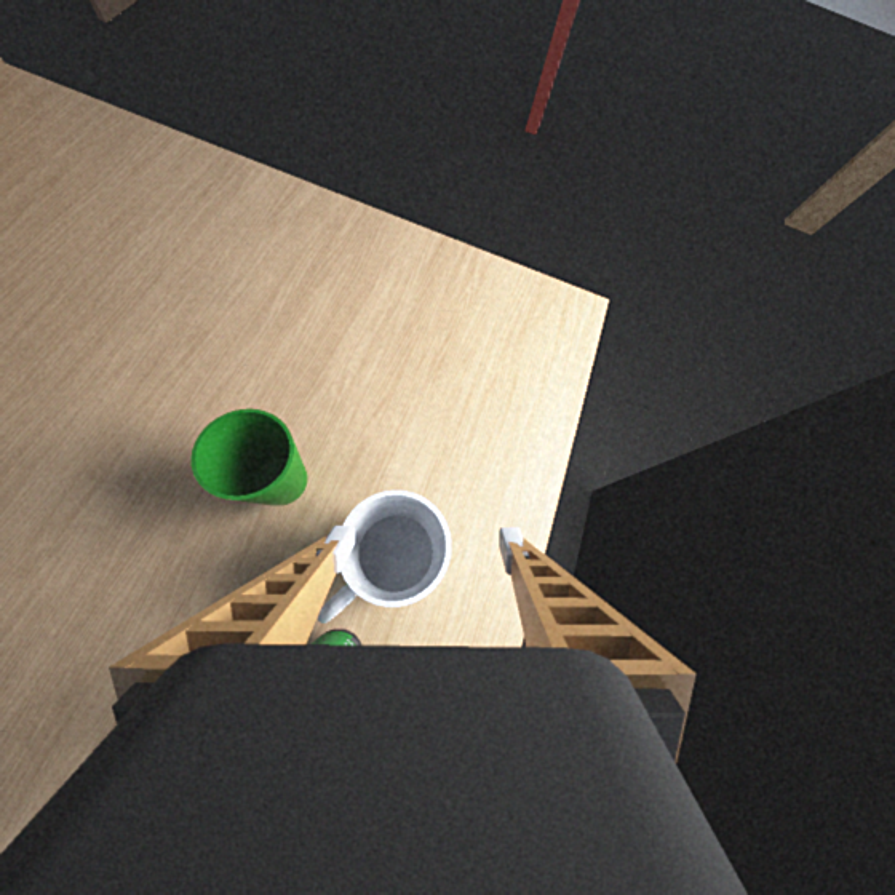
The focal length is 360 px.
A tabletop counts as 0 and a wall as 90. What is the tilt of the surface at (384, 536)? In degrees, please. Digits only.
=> 0
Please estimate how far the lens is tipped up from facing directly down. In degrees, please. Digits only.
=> 20
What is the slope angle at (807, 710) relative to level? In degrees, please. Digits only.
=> 90
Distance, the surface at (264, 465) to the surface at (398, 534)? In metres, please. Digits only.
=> 0.151
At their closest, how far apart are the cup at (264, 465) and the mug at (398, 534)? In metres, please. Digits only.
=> 0.061
